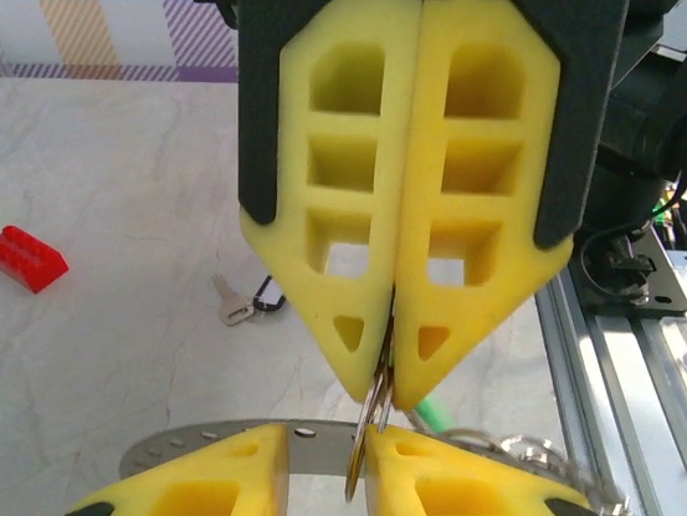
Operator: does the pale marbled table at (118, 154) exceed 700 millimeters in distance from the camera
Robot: No
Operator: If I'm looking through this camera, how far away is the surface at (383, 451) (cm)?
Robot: Roughly 7.7 centimeters.
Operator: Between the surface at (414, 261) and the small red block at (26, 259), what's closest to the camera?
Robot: It's the surface at (414, 261).
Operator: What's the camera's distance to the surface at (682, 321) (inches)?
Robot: About 13.5 inches from the camera.
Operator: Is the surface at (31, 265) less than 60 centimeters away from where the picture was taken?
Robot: Yes
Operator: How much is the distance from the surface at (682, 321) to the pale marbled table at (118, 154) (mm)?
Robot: Best guess: 517 millimeters.
